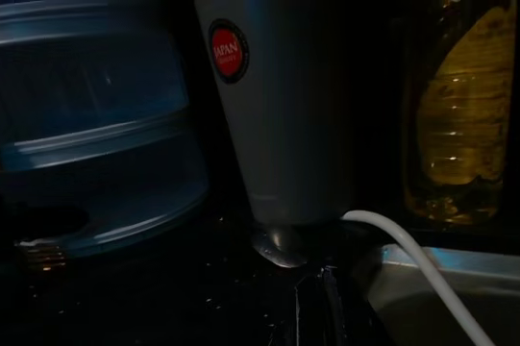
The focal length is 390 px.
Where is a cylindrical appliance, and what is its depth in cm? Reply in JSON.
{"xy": [277, 52], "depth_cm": 29.4}
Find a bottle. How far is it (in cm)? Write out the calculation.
Position in the image: (462, 38)
Endpoints: (405, 106), (508, 113)
Span in the image = sqrt((508 - 405)^2 + (113 - 106)^2) = 103 px
Physical span ≈ 7.8 cm
Distance = focal length * physical span / span in the image = 390 * 7.8 / 103 = 29.5 cm
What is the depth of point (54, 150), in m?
0.338
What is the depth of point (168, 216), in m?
0.402
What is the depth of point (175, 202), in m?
0.431
